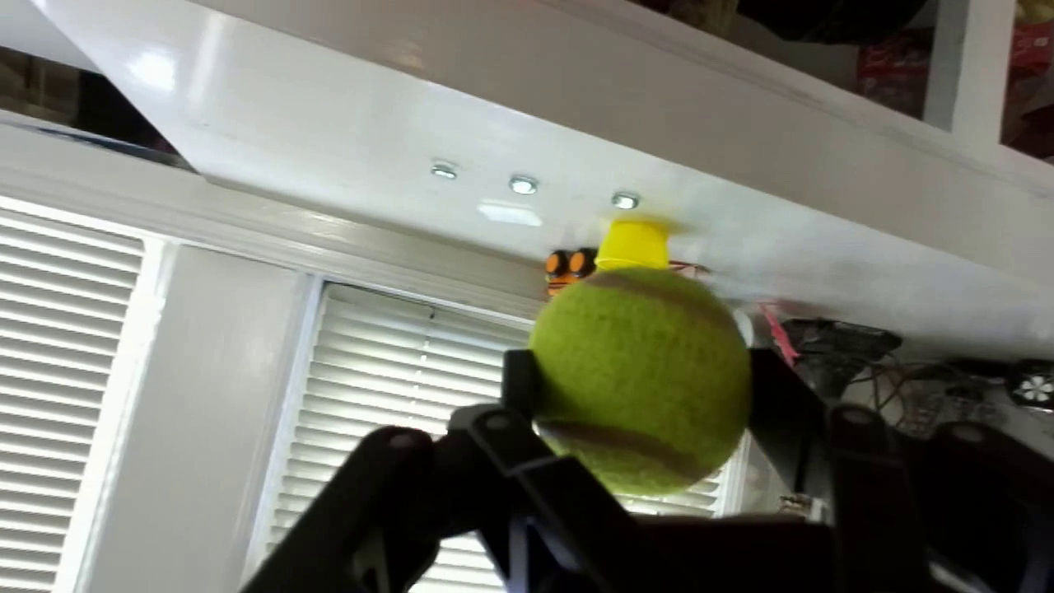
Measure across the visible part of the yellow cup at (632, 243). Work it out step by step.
Real size ≈ 5.3 cm
Edges: (600, 245), (667, 242)
Size in pixels = sqrt((667 - 600)^2 + (245 - 242)^2) = 67 px
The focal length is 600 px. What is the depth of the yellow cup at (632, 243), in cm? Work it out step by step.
Distance = focal length * real size / size in pixels = 600 * 5.3 / 67 = 47.5 cm
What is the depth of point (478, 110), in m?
0.332
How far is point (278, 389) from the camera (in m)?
0.700
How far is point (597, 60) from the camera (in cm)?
33.5
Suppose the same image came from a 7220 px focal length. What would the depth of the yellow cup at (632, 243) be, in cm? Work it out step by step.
Distance = focal length * real size / size in pixels = 7220 * 5.3 / 67 = 571.1 cm
